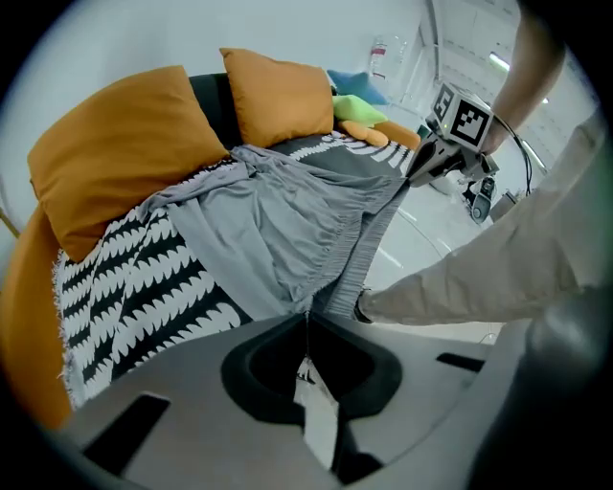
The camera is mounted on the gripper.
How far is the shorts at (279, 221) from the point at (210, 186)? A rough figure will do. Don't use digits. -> Eighteen centimetres.
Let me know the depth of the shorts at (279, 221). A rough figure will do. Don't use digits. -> Twenty-five centimetres.
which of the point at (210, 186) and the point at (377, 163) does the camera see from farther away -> The point at (377, 163).
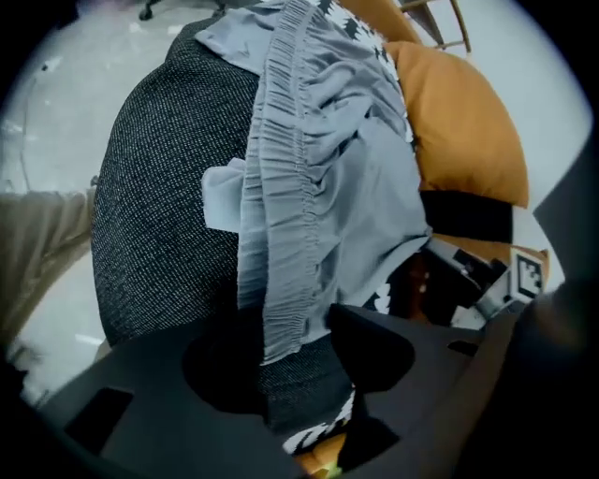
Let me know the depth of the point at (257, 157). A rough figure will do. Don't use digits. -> Eight centimetres.
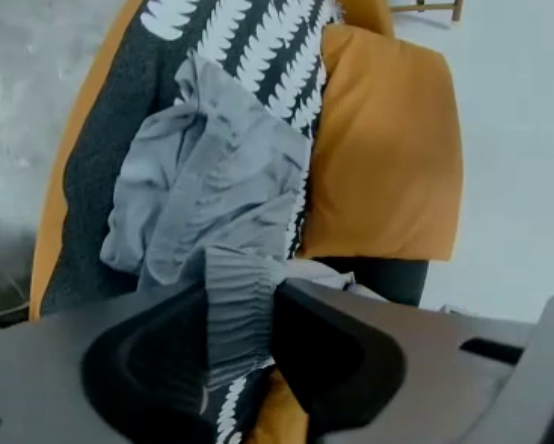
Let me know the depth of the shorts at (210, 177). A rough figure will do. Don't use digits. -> Twenty-two centimetres.
